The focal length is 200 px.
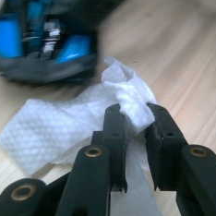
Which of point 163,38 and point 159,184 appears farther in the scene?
point 163,38

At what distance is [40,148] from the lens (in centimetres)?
9.5

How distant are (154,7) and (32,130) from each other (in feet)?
0.493

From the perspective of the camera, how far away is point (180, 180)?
0.070 meters

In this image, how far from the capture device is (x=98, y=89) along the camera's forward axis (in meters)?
0.102

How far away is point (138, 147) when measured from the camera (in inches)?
3.59

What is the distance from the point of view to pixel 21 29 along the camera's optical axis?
117 millimetres

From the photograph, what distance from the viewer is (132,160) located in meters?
0.088

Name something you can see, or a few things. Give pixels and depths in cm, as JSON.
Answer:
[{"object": "white wipe", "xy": [58, 129], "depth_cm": 9.5}]

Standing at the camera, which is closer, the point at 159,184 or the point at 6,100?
the point at 159,184

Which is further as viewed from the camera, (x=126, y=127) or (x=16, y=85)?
(x=16, y=85)

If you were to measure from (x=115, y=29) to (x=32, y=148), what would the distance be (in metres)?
0.113

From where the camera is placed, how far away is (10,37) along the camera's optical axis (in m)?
0.113

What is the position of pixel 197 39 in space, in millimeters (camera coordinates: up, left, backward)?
(59, -76, -168)

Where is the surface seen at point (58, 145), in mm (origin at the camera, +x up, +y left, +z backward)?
(-18, 23, -95)

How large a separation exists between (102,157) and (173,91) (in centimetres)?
9.6

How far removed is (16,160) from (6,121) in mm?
33

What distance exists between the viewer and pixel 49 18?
0.113 meters
